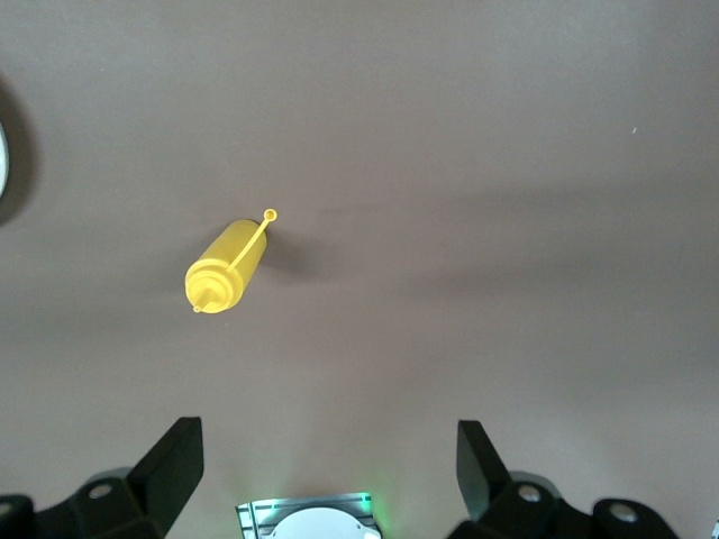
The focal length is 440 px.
(1) How far is the yellow squeeze bottle at (216,281) beyond where the jaws currently end, along the gripper axis? A rough figure will do.
Solution: roughly 19cm
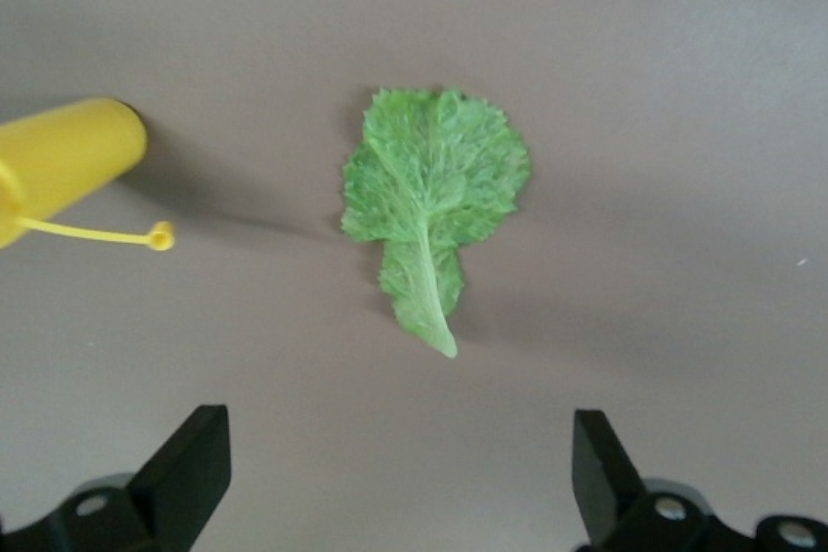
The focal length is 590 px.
(2) How far is the yellow squeeze bottle at (25,169) beyond where the jaws currently end, along the gripper axis? A rough figure will do.
Solution: roughly 9cm
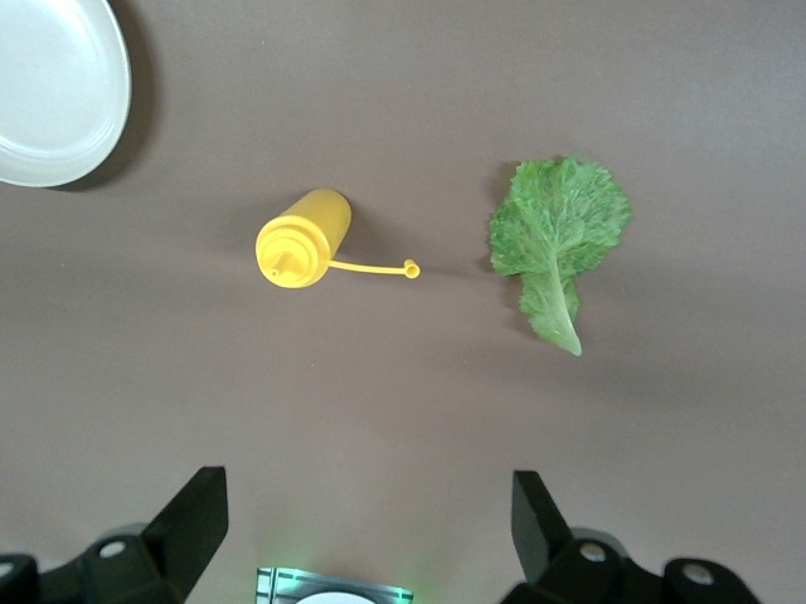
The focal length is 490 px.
(3) How far is the leaf at (563,214) beyond where the jaws currently end, along the gripper axis? A rough figure will do.
Solution: roughly 26cm
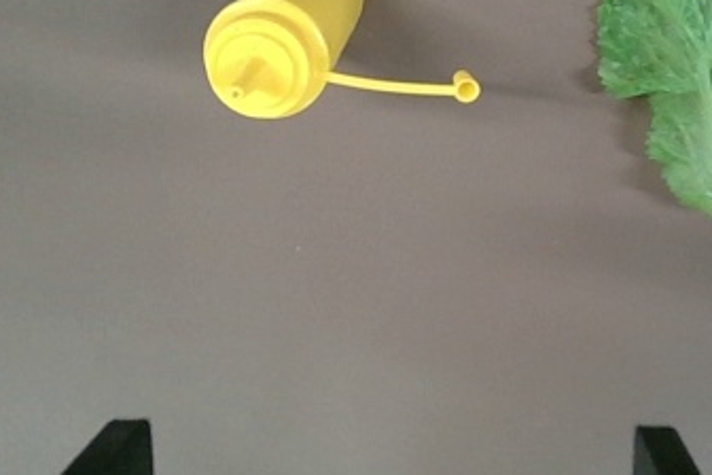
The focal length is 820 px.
(4) How far is the yellow squeeze bottle at (276,41) beyond where the jaws currently end, along the gripper axis? A rough figure will do.
Solution: roughly 14cm
